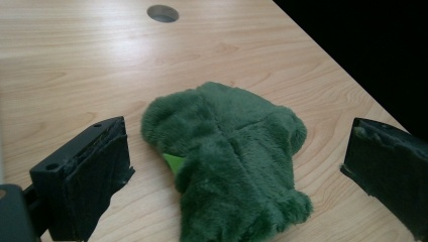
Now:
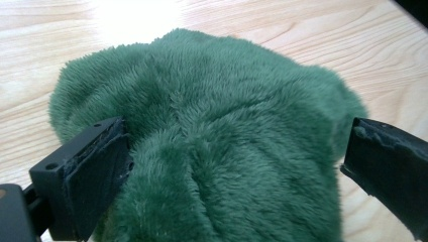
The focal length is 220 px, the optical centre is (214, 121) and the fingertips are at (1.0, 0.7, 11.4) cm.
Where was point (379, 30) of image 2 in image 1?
[324, 78]
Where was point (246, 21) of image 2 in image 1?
[239, 72]
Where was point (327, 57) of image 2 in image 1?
[291, 96]
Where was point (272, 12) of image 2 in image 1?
[255, 66]
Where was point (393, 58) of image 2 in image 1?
[332, 97]
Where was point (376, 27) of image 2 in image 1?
[322, 76]
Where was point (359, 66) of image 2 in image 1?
[311, 101]
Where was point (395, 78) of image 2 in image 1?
[333, 109]
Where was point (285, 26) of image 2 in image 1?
[264, 75]
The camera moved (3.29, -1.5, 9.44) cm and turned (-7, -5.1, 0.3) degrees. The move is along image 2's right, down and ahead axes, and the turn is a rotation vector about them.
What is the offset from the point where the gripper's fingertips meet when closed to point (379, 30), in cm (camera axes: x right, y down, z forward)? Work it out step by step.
In image 1: (324, 78)
Lens distortion: small
With the camera's turn undone = (324, 78) rotated by (7, 5.1, -0.3) degrees = (354, 46)
Shift in x = 354 - 379 = -25 px
Pixels from centre = 354 - 214 = 140 px
Depth = (focal length · move right - pixels from centre · move ahead) / shift = (220 · 3.29 - 140 · 9.44) / (-25) = (723.8 - 1321.6) / (-25) = -597.8 / (-25) = 23.9 cm
Right of the camera ≈ 18.2 cm
Down from the camera ≈ -9.9 cm
Offset = (right, down, depth) - fingertips = (18.2, -9.9, 23.9) - (1.0, 0.7, 11.4) = (17.2, -10.6, 12.5) cm
If I closed now, would that point be between the fingertips? no
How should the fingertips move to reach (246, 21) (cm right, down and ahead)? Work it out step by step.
In image 1: (239, 72)
Lens distortion: small
With the camera's turn undone = (239, 72) rotated by (7, 5.1, -0.3) degrees = (260, 42)
Shift in y = 42 - 21 = 21 px
Pixels from centre = 42 - 121 = -79 px
Depth = (focal length · move down - pixels from centre · move ahead) / shift = (220 · (-1.5) - (-79) · 9.44) / 21 = (-330 - (-745.76)) / 21 = 415.76 / 21 = 19.8 cm
Right of the camera = (x - centre x) · depth / focal length = (246 - 214) · 19.8 / 220 = 2.9 cm
Down from the camera = (y - centre y) · depth / focal length = (21 - 121) · 19.8 / 220 = -9.0 cm
Offset = (right, down, depth) - fingertips = (2.9, -9.0, 19.8) - (1.0, 0.7, 11.4) = (1.9, -9.7, 8.4) cm
If I closed now, would that point be between the fingertips? no
